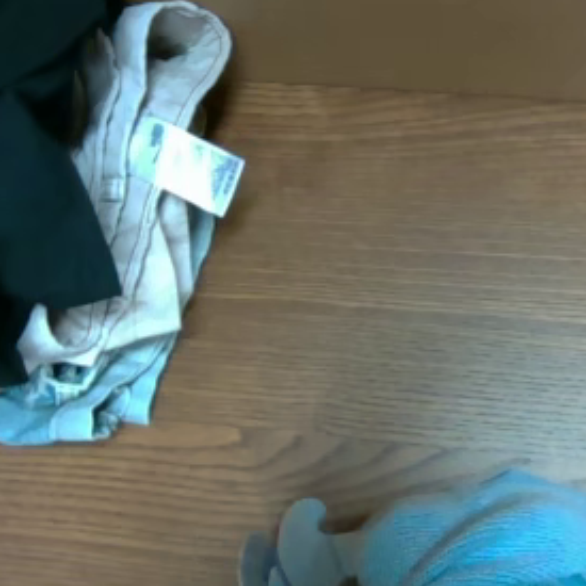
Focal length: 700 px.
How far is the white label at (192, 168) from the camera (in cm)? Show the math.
Physical size ≈ 6.6 cm
Endpoints: (134, 140), (235, 189)
Apparent size = √((235 − 134)² + (189 − 140)²) = 112 px
Distance = focal length × physical size ÷ apparent size = 700 × 6.6 ÷ 112 = 41.2 cm
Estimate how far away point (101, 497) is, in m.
0.448
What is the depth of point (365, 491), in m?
0.443
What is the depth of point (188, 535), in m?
0.441
